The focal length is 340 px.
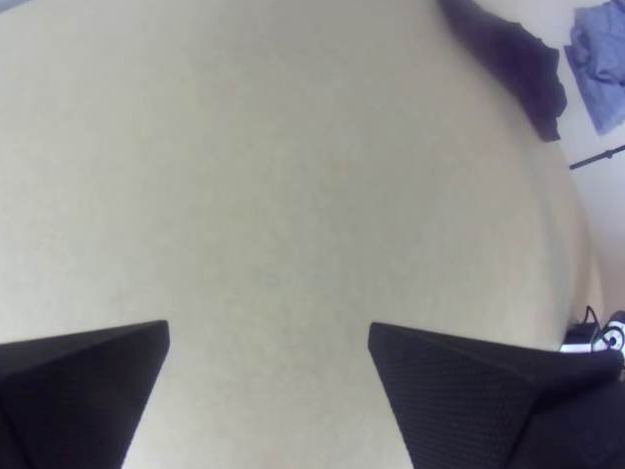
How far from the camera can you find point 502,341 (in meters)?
0.349

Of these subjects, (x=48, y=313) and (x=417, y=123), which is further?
(x=417, y=123)

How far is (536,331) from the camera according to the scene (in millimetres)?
392

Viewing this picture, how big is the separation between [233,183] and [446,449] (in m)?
0.219

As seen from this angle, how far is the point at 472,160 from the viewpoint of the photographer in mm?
382

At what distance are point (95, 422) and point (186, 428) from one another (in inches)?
6.57

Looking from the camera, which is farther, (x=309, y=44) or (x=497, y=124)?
(x=497, y=124)

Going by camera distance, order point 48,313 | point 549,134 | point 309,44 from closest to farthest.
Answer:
point 48,313 < point 309,44 < point 549,134

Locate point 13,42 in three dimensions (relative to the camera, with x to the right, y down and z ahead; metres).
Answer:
(-0.254, -0.177, 0.177)

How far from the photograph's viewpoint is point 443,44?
0.427 meters

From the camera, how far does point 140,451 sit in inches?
6.89

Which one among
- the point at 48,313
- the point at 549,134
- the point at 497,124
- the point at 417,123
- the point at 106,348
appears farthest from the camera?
the point at 549,134

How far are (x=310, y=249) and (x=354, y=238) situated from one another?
0.137ft

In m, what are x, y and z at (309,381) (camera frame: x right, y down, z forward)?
(0.000, 0.109, 0.239)

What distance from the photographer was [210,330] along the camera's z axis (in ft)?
0.706

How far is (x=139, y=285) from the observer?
20.0cm

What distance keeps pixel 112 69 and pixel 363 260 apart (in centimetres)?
25.9

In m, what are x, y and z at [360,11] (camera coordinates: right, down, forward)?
(0.068, -0.276, 0.360)

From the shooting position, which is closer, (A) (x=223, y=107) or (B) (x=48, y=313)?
(B) (x=48, y=313)

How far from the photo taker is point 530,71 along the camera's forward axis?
1.447ft

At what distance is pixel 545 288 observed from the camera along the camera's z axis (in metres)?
0.419

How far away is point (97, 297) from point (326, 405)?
184 mm

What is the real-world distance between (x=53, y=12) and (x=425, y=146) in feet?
1.313
